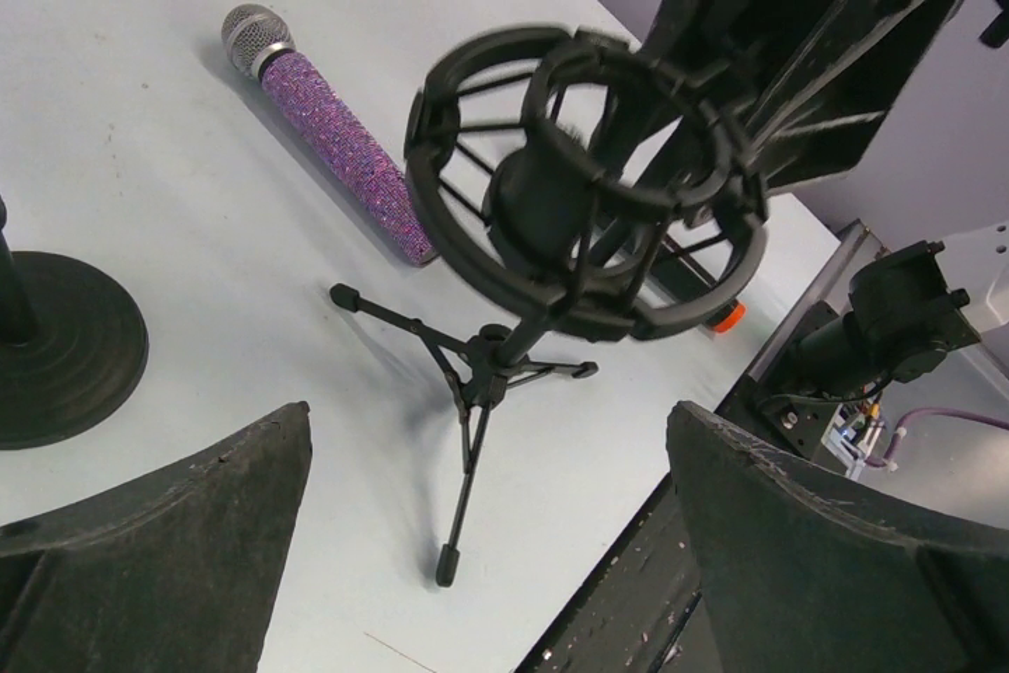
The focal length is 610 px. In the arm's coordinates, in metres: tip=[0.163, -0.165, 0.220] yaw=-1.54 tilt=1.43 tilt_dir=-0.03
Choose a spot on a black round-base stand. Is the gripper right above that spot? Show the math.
Black round-base stand: pixel (16, 344)
Going straight down, the gripper lands at: (332, 569)
Gap right in the image ≈ -0.172 m
Gap up in the image ≈ 0.091 m
Image right, in the arm's axes = (cos(yaw), sin(yaw)) = (cos(-1.54), sin(-1.54)) = (0.031, -1.000)
Image up, in the arm's axes = (-sin(yaw), cos(yaw)) = (1.000, 0.031)
Move = gap right × image right + gap up × image up = -0.172 × (0.031, -1.000) + 0.091 × (1.000, 0.031) = (0.086, 0.175) m
Target = tip + move = (0.163, -0.165) + (0.086, 0.175) = (0.249, 0.010) m
Length of the move = √(0.086² + 0.175²) = 0.195 m
Lined up (within 0.02 m)? 0.195 ≥ 0.02, so no
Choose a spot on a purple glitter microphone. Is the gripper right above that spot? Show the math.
Purple glitter microphone: pixel (332, 133)
Going straight down, the gripper lands at: (332, 569)
Gap right in the image ≈ -0.044 m
Gap up in the image ≈ 0.284 m
Image right, in the arm's axes = (cos(yaw), sin(yaw)) = (cos(-1.54), sin(-1.54)) = (0.031, -1.000)
Image up, in the arm's axes = (-sin(yaw), cos(yaw)) = (1.000, 0.031)
Move = gap right × image right + gap up × image up = -0.044 × (0.031, -1.000) + 0.284 × (1.000, 0.031) = (0.283, 0.053) m
Target = tip + move = (0.163, -0.165) + (0.283, 0.053) = (0.446, -0.112) m
Length of the move = √(0.283² + 0.053²) = 0.288 m
Lined up (within 0.02 m)? 0.288 ≥ 0.02, so no
